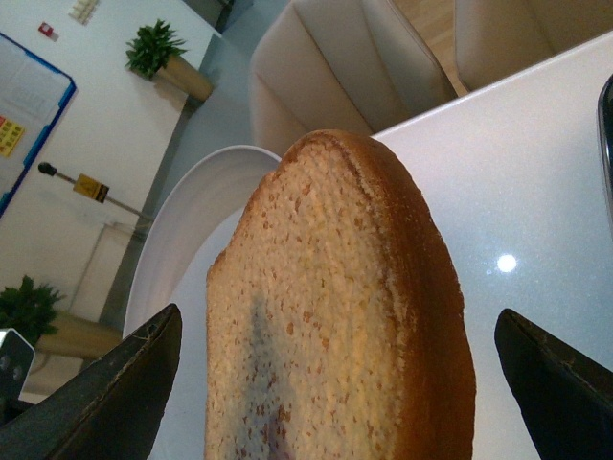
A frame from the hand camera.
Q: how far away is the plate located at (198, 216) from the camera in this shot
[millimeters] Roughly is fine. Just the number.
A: 242
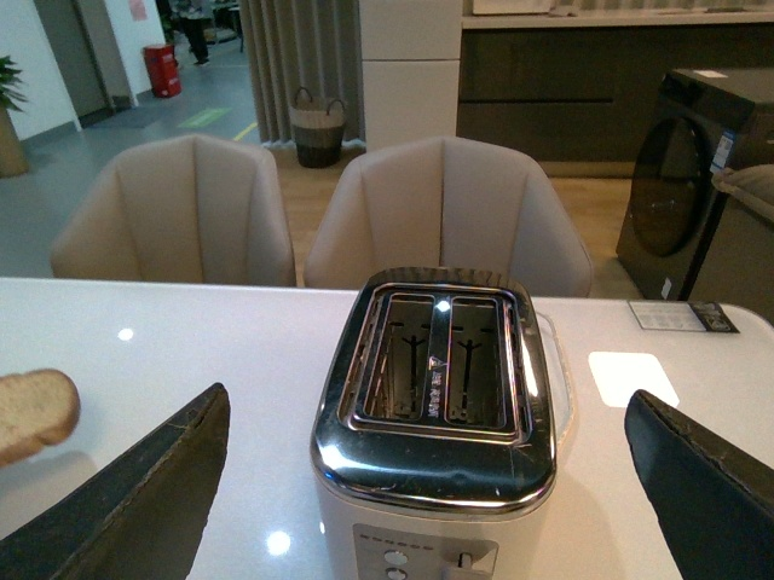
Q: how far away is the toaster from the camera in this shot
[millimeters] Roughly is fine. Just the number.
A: 282
